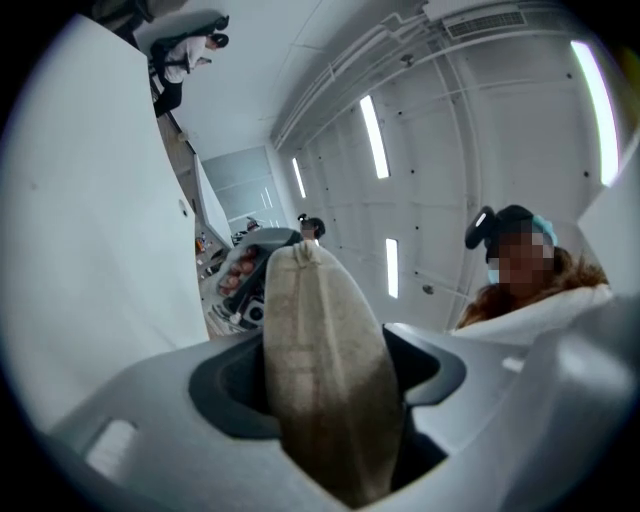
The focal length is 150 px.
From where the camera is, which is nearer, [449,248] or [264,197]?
[449,248]

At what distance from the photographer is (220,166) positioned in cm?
348.5

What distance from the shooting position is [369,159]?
2.745m

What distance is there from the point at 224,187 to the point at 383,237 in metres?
4.534

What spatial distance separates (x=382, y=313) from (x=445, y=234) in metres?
3.170

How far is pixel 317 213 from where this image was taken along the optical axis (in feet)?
16.999

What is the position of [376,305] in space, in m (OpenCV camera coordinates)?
(1.578, 1.635, 4.499)

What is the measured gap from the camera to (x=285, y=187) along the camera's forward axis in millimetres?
4600

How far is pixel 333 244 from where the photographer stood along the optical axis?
17.342 feet

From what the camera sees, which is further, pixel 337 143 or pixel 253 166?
pixel 253 166

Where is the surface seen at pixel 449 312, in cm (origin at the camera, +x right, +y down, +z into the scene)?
(214.5, 102.6, 210.7)

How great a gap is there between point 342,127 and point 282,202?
2817 mm

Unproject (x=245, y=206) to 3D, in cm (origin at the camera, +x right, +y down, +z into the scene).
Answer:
(-241.5, -141.7, 407.9)

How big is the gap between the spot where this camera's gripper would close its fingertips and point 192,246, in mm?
499

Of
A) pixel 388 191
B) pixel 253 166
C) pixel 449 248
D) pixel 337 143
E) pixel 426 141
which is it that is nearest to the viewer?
pixel 426 141

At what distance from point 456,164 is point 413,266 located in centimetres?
200.1

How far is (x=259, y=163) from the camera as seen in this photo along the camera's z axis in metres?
4.036

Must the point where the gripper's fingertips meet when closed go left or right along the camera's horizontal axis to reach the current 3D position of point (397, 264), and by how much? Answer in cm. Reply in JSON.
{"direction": "right", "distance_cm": 106.4}

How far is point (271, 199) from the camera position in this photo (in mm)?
4443

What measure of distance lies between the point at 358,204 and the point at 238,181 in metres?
3.523

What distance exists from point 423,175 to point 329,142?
265.2cm

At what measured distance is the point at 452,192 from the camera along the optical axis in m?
1.729

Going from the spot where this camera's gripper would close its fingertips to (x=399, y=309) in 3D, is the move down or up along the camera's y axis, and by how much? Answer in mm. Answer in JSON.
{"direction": "down", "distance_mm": 1411}

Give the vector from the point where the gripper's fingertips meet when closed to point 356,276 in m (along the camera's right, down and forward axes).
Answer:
(0.986, 0.698, 4.793)

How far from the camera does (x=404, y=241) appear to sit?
9.332 ft

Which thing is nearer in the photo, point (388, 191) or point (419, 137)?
point (419, 137)

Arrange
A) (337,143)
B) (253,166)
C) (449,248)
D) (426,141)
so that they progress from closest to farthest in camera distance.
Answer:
(426,141)
(449,248)
(337,143)
(253,166)
